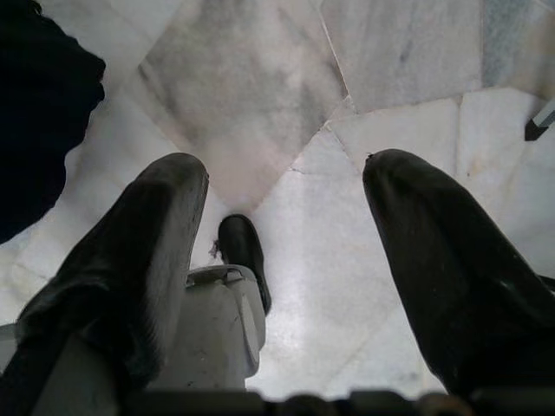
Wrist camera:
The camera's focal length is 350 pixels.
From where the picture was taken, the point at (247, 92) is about 0.61 meters away.
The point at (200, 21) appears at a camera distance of 0.60 meters.
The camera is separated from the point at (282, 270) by 0.64 meters.
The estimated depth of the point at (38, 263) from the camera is 0.62 meters.
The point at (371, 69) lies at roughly 0.62 meters from the camera.
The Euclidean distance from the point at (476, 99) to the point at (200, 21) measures 0.51 meters.
